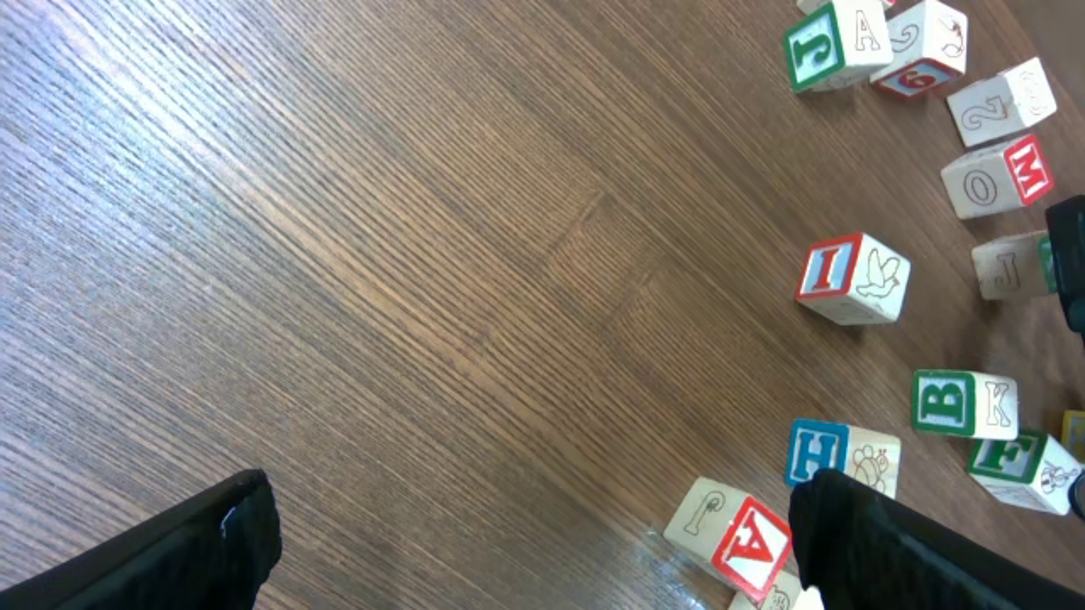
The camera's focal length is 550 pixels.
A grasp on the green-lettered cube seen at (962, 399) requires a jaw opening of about 1.2 in.
